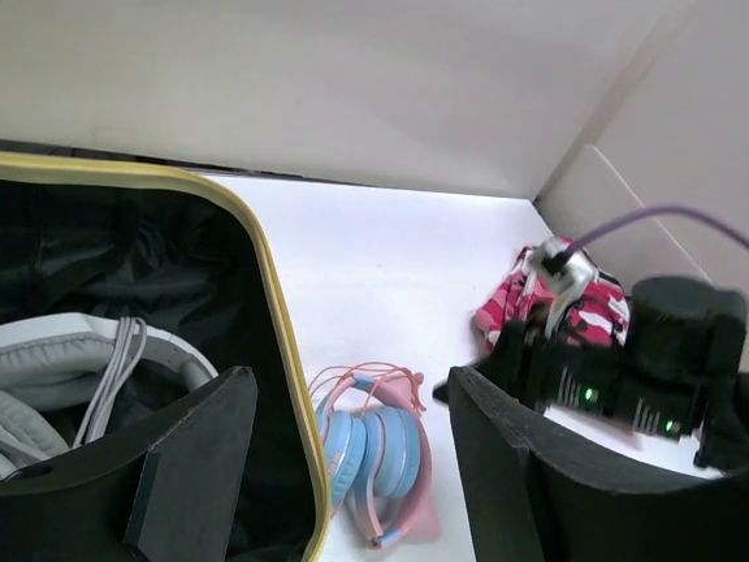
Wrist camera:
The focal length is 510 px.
How far apart sideways are the gripper tips and the white headphones seen at column 17, row 370, and in what direction? Roughly is fine.
Left 26cm.

would 6.6cm of forward travel leave the gripper short of the white headphones seen at column 17, row 370
Reply YES or NO.
YES.

